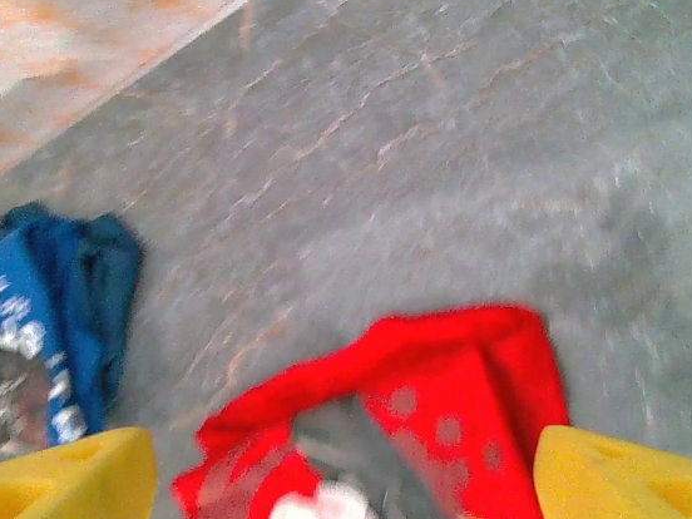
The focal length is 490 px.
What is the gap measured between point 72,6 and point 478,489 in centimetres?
43.9

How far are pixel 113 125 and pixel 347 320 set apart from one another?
0.303 m

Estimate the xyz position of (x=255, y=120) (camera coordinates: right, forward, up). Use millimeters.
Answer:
(-70, 378, 107)

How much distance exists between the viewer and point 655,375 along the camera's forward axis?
25.5cm

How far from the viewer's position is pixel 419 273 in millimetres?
317

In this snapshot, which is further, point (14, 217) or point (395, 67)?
point (14, 217)

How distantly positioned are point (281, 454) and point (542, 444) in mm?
269

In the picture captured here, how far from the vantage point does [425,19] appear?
30.7 cm

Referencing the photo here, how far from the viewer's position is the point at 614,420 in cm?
26.5

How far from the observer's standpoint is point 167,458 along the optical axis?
448 mm

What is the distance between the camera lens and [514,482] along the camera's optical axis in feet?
0.847

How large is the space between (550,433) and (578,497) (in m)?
0.012

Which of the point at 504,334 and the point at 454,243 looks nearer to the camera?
the point at 504,334

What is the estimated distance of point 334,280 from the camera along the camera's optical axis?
349 millimetres

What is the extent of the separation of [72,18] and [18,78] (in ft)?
0.327

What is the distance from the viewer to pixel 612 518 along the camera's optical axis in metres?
0.069

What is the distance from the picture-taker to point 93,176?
482mm

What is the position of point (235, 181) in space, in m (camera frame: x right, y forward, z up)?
(-0.088, 0.391, 0.062)

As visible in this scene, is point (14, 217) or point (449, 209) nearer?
point (449, 209)

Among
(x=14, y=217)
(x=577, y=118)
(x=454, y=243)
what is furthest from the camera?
(x=14, y=217)

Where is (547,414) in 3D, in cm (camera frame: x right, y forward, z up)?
(11.0, 26.6, -8.5)

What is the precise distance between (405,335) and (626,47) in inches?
7.85

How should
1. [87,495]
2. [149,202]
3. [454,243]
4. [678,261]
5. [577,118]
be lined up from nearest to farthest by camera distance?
[87,495] → [678,261] → [577,118] → [454,243] → [149,202]
